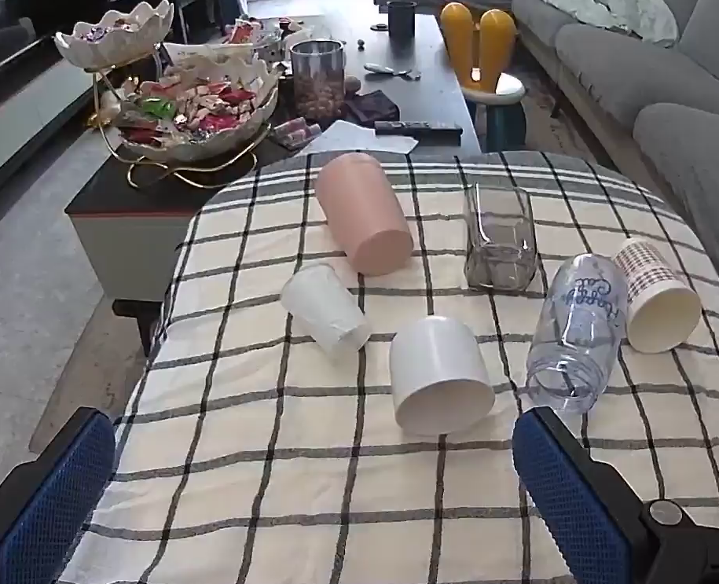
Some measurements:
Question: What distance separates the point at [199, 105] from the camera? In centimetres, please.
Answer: About 71.7 centimetres from the camera.

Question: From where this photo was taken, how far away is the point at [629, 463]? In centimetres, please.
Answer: About 30.4 centimetres from the camera.

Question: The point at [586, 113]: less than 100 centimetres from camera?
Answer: no

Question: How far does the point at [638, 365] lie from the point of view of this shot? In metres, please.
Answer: I'd estimate 0.364 metres.

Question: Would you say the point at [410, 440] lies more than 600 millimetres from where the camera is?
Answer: no

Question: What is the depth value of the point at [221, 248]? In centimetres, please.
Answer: I'd estimate 47.3 centimetres.

